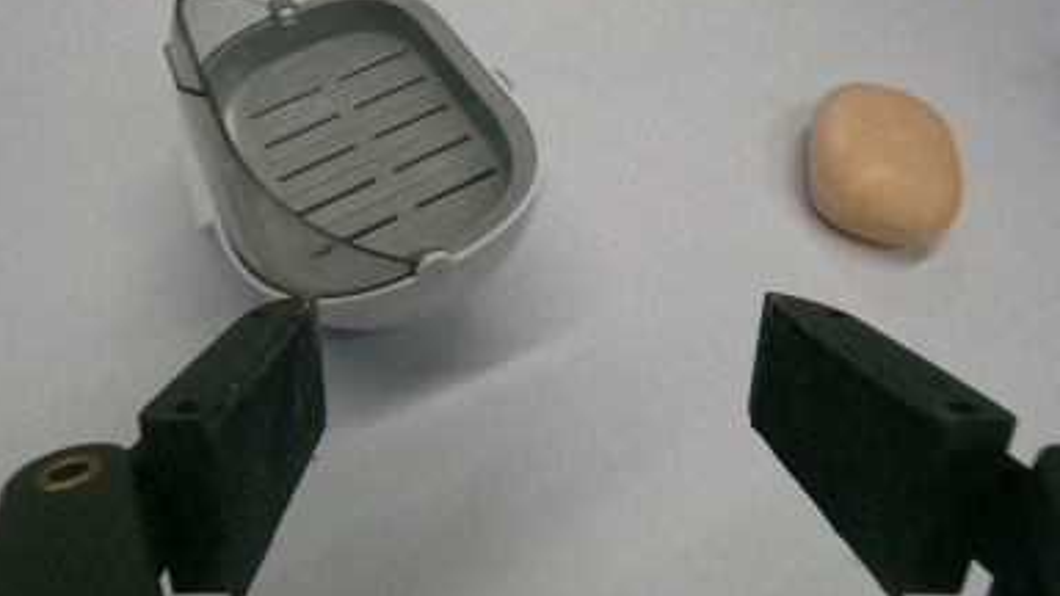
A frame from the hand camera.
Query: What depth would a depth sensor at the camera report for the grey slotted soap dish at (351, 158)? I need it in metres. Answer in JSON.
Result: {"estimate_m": 0.183}
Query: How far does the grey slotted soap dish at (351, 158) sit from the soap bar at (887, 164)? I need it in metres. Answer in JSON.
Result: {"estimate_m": 0.200}
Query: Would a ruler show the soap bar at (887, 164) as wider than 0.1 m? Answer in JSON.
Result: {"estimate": false}
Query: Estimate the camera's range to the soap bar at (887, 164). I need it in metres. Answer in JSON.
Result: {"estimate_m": 0.227}
